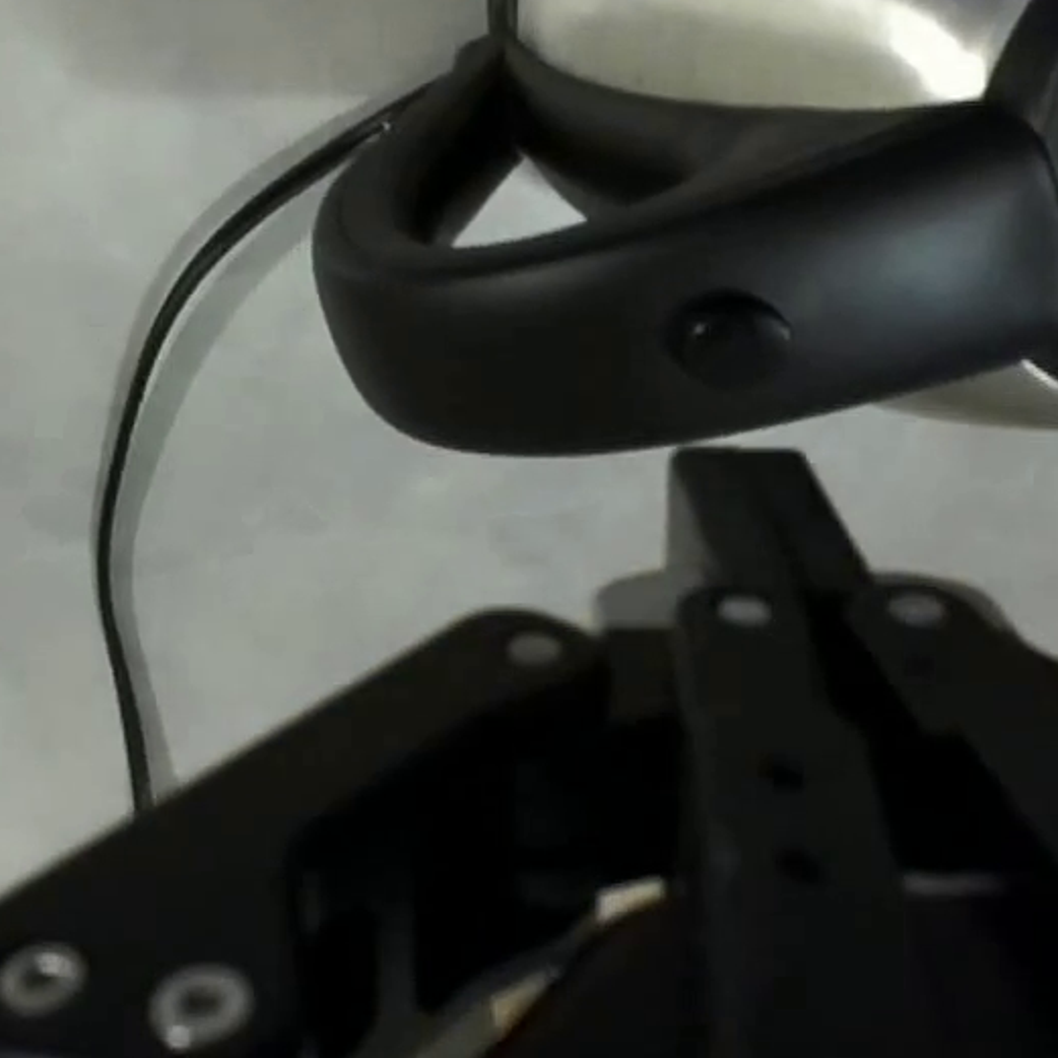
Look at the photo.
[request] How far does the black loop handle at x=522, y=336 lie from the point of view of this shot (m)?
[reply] 0.223
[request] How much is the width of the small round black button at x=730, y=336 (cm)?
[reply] 1.5
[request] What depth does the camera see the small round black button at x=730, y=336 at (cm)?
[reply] 22.0
